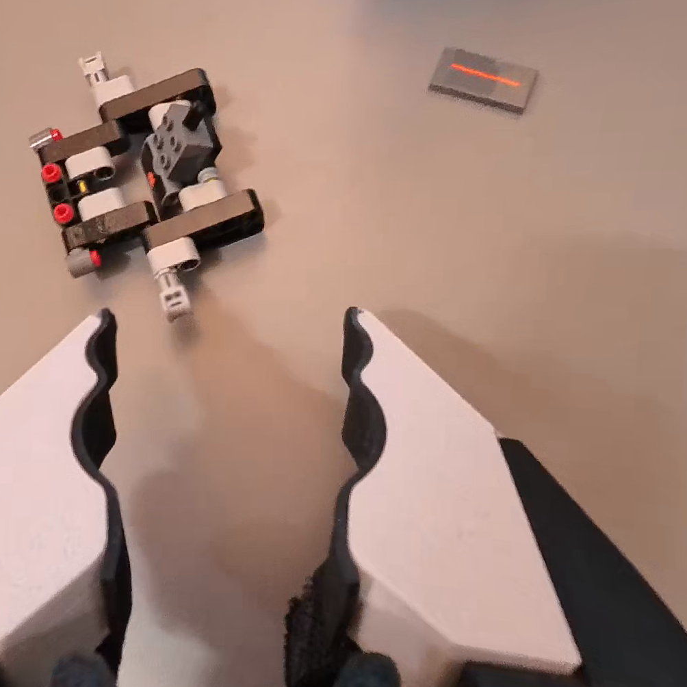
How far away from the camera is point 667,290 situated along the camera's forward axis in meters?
0.19

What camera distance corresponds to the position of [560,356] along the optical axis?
18.2cm

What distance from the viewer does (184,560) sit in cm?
15.3

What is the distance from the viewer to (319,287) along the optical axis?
0.595 feet

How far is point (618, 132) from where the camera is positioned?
0.675 ft

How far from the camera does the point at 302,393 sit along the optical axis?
0.561 ft

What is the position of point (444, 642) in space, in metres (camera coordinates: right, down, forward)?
(0.010, 0.034, 0.064)

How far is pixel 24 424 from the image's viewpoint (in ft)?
0.28

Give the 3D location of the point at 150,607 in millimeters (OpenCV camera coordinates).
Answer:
(-57, 77, 148)

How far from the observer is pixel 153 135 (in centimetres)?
17.1

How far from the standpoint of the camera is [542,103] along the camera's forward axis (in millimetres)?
207
